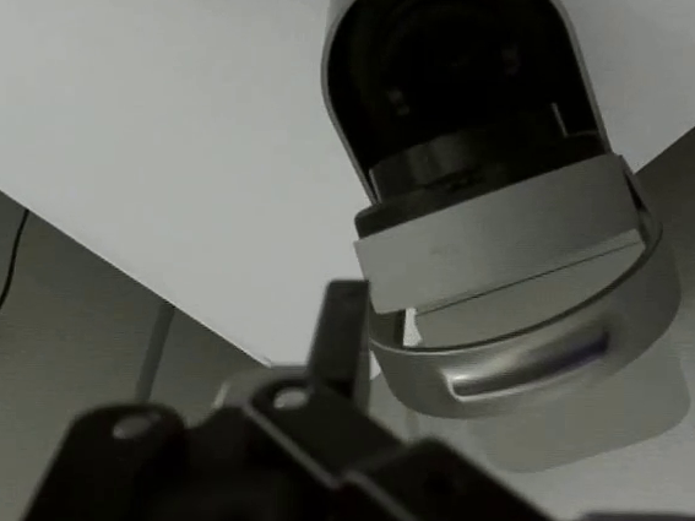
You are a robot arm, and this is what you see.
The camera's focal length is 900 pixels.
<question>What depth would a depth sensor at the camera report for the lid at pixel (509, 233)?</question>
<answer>~27.1 cm</answer>
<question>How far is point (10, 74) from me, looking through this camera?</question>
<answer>~68.4 cm</answer>
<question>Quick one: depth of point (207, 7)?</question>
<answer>~64.7 cm</answer>
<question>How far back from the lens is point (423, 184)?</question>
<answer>~28.8 cm</answer>
